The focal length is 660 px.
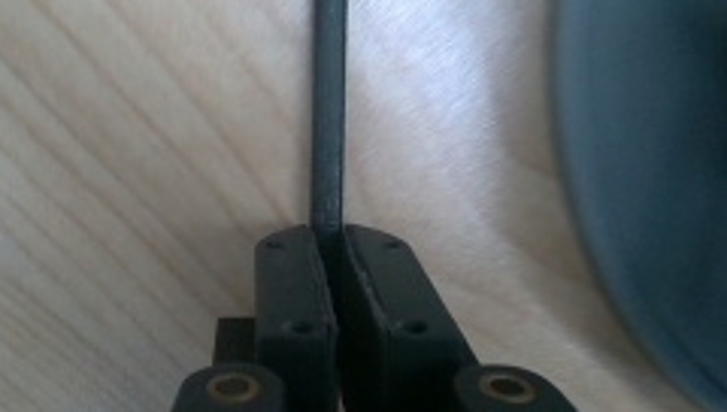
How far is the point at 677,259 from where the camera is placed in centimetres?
11.5

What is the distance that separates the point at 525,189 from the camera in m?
0.114

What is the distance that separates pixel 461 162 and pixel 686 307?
4.5cm

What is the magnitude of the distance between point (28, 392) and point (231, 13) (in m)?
0.073

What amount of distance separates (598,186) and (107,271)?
0.268ft

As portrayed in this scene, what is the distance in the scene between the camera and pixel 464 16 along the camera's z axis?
110 mm

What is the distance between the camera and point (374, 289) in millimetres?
80

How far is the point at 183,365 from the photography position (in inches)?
4.33

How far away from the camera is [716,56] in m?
0.112

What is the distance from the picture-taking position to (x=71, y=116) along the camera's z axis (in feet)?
0.337

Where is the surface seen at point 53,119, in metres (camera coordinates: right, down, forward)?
(-0.051, -0.014, 0.102)

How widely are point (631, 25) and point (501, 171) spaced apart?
0.029 m

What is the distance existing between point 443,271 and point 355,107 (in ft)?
0.102

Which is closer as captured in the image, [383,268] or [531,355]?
[383,268]

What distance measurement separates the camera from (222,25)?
0.343ft

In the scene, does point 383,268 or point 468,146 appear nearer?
point 383,268

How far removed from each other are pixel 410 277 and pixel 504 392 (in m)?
0.018

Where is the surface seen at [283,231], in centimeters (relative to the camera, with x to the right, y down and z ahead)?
(-1.3, 0.4, 10.7)

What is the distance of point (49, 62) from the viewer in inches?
3.99

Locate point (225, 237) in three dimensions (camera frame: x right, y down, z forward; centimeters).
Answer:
(-2.3, 0.5, 10.8)
